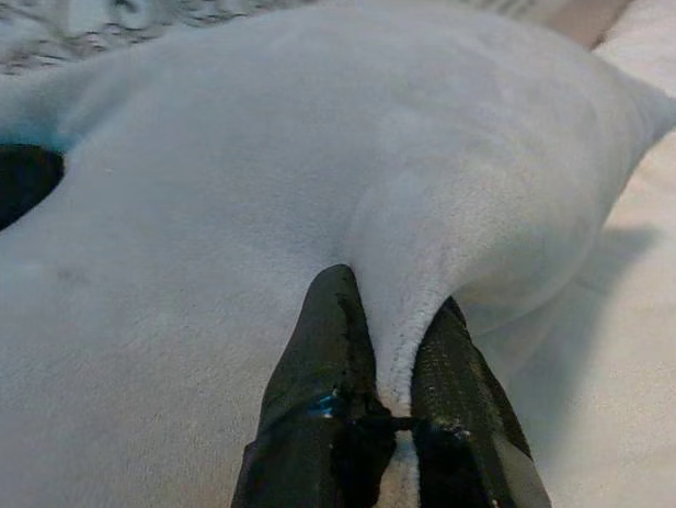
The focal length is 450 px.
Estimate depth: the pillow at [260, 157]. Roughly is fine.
It's about 124 mm away.
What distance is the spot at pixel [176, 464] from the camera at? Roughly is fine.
It's 87 mm away.
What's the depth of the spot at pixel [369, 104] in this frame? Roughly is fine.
Depth: 126 mm.
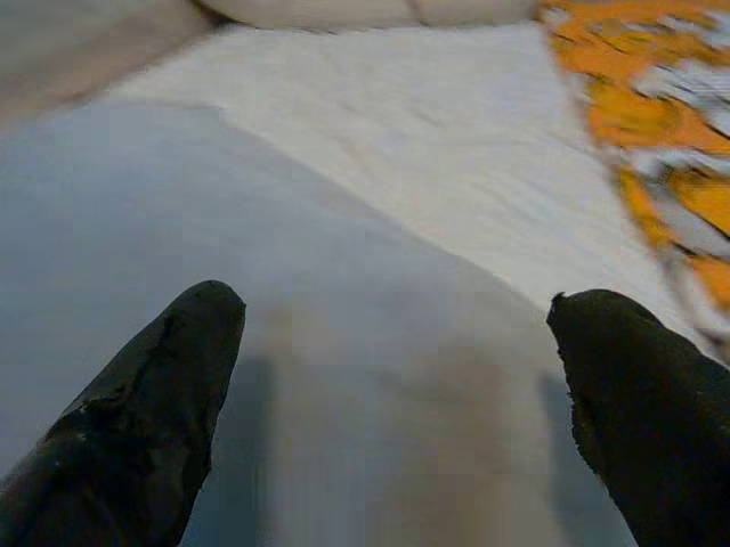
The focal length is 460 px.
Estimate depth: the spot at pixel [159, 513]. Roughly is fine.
It's about 63 mm away.
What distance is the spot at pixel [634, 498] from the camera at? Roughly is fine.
It's 72 mm away.
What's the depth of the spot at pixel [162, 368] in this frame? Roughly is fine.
Depth: 70 mm.
